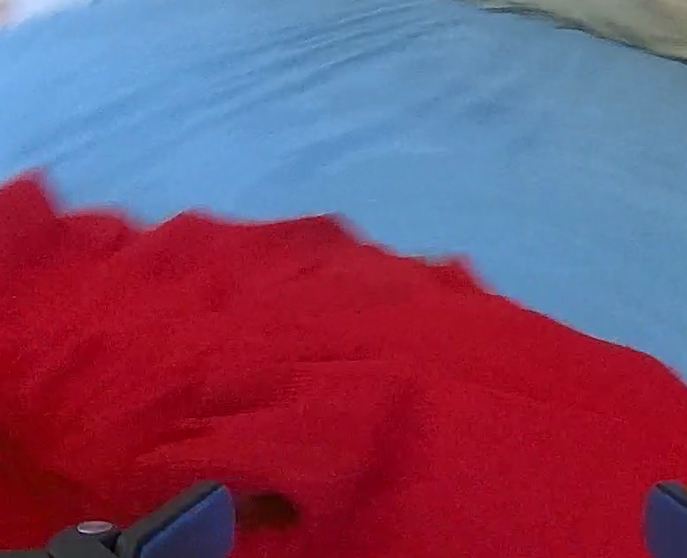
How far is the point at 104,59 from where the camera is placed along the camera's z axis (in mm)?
671

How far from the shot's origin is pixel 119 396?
256 millimetres

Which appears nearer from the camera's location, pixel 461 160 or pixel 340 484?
pixel 340 484

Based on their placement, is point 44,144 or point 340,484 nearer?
point 340,484

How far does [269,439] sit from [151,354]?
7.5 centimetres

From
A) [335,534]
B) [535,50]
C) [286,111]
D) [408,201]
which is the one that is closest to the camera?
[335,534]

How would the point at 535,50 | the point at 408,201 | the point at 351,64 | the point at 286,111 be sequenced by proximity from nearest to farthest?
the point at 408,201 < the point at 286,111 < the point at 351,64 < the point at 535,50

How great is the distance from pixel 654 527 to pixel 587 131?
535 mm

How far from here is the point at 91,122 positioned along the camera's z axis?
0.525 metres

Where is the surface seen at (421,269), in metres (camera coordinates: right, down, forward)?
(0.042, -0.005, 0.359)

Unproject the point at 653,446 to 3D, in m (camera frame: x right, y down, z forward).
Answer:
(0.126, 0.068, 0.245)

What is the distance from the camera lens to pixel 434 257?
371 mm

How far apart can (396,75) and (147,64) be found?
26.5 cm

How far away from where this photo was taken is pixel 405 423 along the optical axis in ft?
0.818

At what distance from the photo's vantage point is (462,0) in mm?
1047

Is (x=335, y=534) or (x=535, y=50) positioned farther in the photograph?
(x=535, y=50)

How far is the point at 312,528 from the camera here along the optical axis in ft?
0.682

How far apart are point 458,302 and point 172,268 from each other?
0.483ft

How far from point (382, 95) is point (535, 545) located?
48.6 centimetres

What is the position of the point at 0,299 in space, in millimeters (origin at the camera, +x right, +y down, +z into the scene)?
(-177, 6, 309)

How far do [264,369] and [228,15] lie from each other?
2.335ft

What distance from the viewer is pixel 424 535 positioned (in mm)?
208

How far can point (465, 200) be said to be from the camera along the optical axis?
43.7 centimetres
